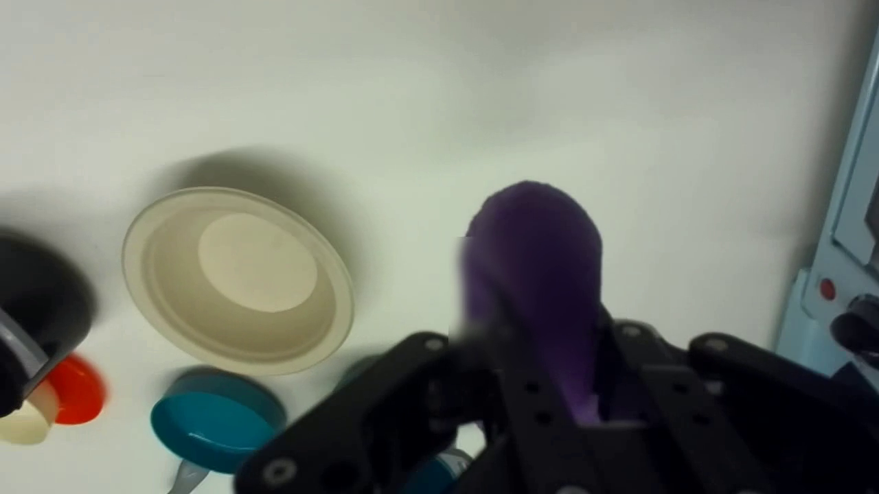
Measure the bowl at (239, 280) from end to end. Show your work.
Real span ~ 15.7 cm
Opposite edges: (129, 227), (346, 336)
Span in pixels = sqrt((346 - 129)**2 + (336 - 227)**2) = 243 px
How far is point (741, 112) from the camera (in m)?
0.299
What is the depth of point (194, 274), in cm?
37.8
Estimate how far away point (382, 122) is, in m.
0.314
